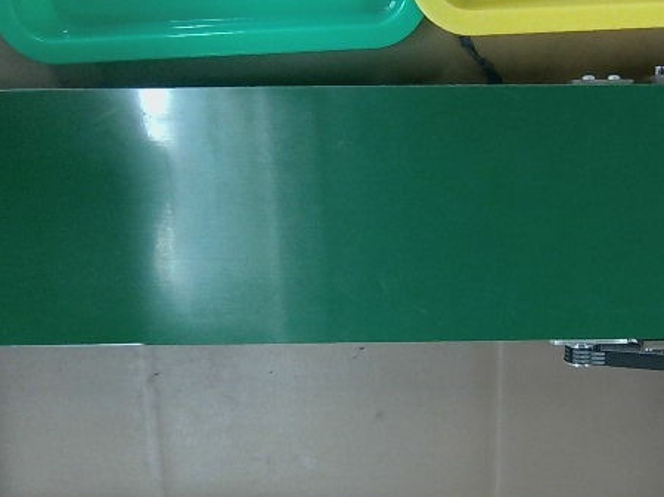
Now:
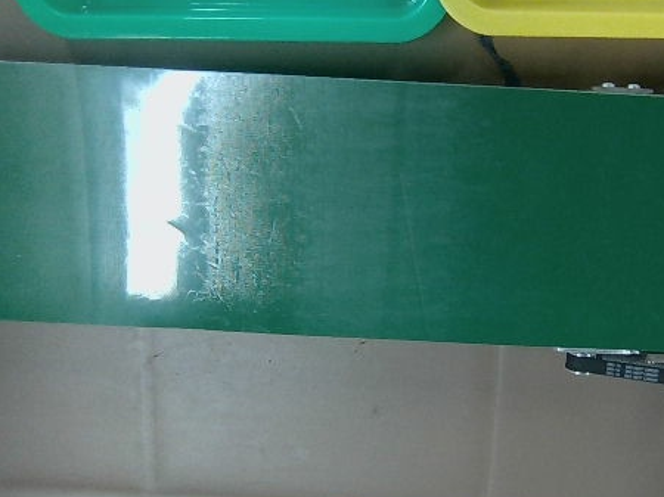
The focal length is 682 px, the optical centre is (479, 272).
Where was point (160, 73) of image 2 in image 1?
[143, 92]
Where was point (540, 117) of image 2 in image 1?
[523, 113]
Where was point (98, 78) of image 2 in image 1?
[82, 101]
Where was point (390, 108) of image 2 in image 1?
[374, 113]
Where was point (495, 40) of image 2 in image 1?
[474, 40]
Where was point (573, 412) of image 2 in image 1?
[575, 404]
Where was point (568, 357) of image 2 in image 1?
[566, 350]
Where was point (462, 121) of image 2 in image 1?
[446, 122]
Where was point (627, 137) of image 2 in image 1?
[611, 128]
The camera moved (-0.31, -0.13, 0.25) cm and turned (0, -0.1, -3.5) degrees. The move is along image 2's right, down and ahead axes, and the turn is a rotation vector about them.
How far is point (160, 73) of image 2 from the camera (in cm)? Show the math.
Match in image 1: (143, 92)
Lens distortion: small
Corrected for the turn = (143, 92) rotated by (0, 0.1, 3.5) degrees = (156, 72)
Shift in x = 156 - 160 = -4 px, too small to triangulate
Depth ≈ 36.9 cm
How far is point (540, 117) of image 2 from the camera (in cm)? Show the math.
Match in image 1: (523, 113)
Lens distortion: small
Corrected for the turn = (523, 113) rotated by (0, 0.1, 3.5) degrees = (534, 116)
Shift in x = 534 - 540 = -6 px, too small to triangulate
Depth ≈ 37.7 cm
